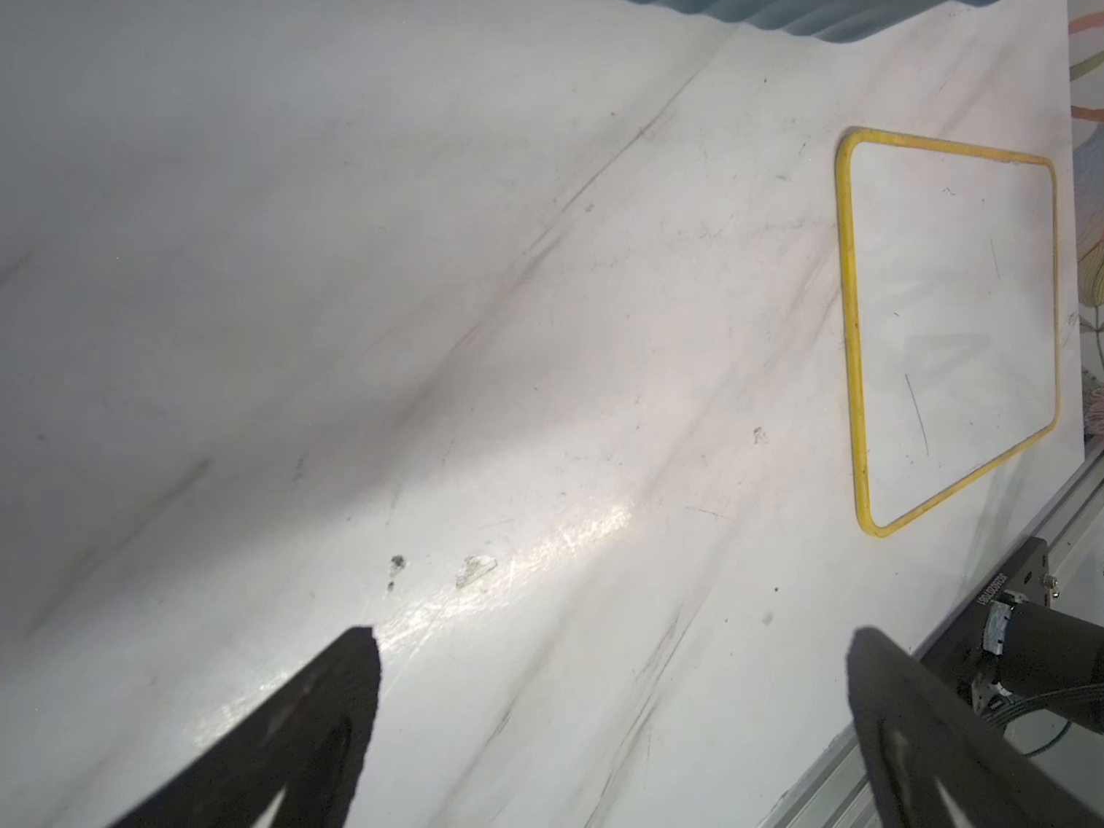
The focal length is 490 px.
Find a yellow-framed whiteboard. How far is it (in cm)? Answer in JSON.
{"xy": [954, 317], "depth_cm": 32.4}
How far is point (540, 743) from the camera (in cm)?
17.3
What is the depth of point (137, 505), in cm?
11.3
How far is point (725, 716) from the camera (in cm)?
22.3
